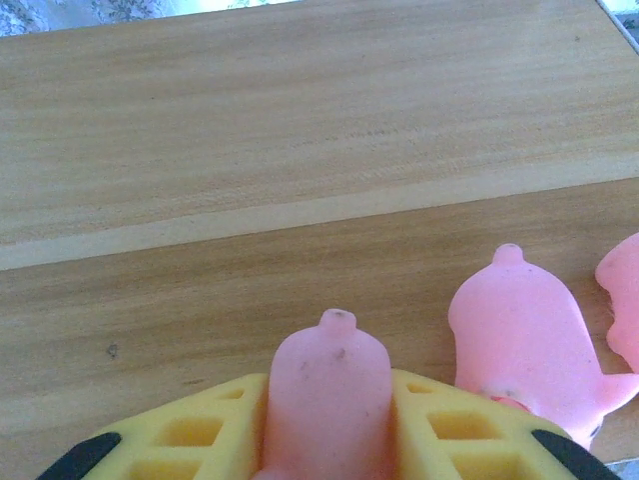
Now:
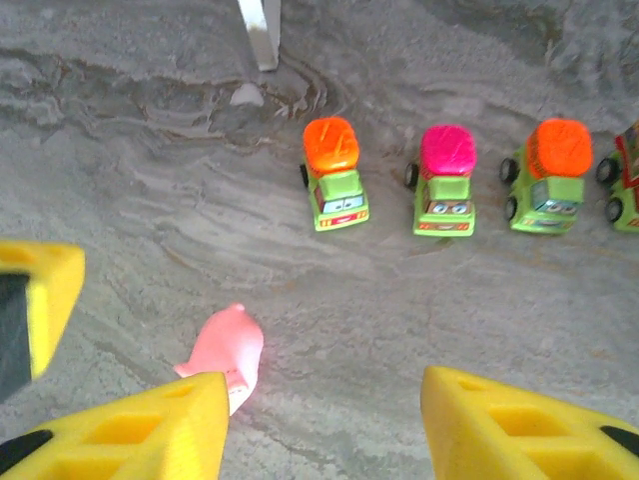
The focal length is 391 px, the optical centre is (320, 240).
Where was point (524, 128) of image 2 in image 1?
out of view
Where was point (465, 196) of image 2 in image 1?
out of view
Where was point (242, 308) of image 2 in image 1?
out of view
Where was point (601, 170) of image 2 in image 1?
out of view
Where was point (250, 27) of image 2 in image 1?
out of view
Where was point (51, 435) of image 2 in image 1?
on the gripper
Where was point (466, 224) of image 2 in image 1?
out of view
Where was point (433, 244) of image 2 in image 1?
out of view
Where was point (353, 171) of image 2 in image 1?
out of view
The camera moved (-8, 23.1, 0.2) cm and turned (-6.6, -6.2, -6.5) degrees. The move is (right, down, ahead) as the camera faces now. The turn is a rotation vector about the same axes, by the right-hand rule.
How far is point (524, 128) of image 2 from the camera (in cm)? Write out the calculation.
Same point in image 1: out of view, so can't triangulate
Depth by eye ≈ 22.5 cm
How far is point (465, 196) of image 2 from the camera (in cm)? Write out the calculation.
Same point in image 1: out of view, so can't triangulate
Depth by eye ≈ 18.1 cm
